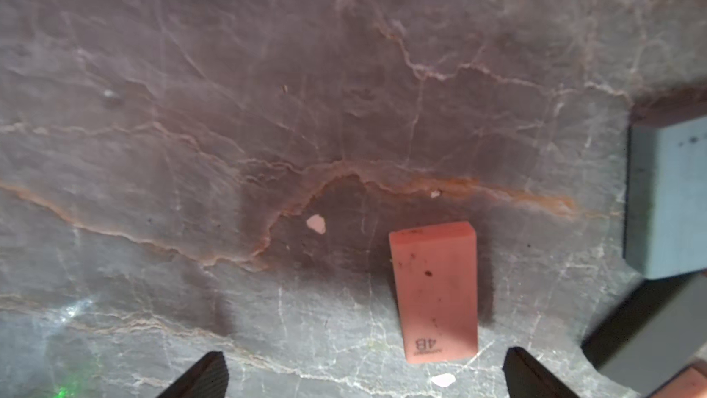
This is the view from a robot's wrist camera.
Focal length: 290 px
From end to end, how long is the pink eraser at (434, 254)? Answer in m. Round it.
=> 0.05m.
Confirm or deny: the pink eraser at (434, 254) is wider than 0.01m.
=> Yes.
